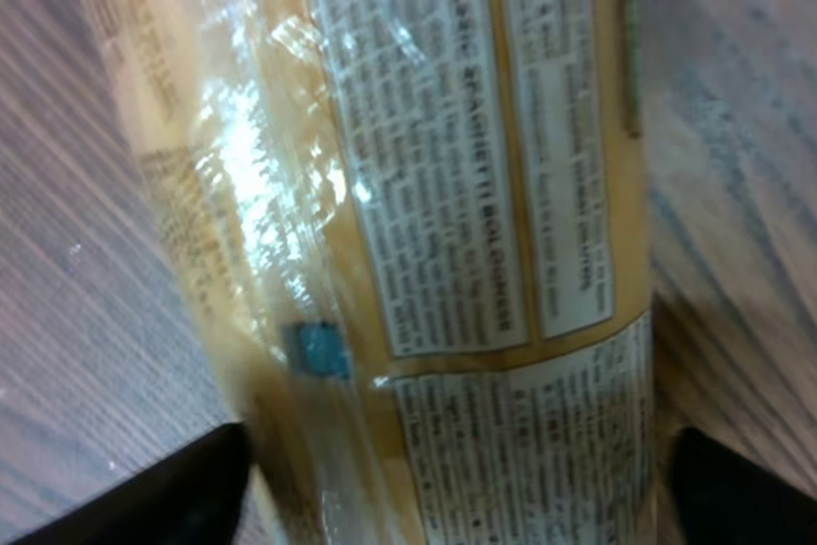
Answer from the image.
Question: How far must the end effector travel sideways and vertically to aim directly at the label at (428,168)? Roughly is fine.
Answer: 0 inches to the left, then 2 inches up

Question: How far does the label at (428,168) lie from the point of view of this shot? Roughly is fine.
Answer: 2 inches

